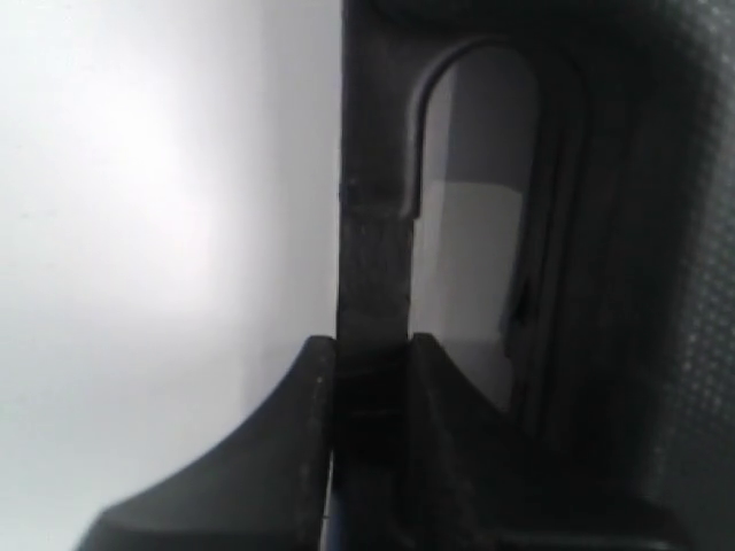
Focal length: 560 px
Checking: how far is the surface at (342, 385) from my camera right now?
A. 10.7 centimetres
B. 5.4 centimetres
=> A
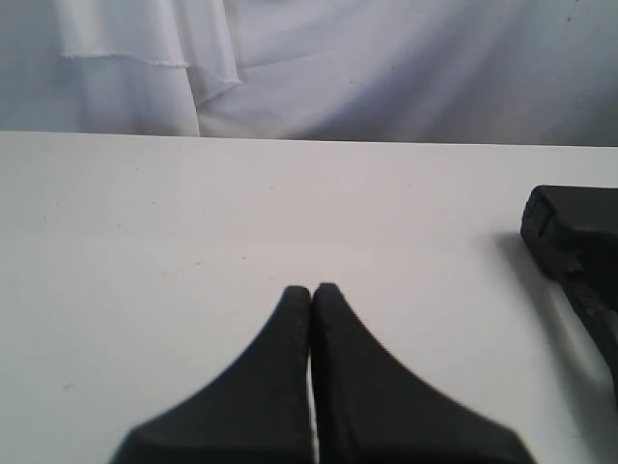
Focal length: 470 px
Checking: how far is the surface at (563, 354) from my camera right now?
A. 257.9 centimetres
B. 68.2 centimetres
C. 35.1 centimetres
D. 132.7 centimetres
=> C
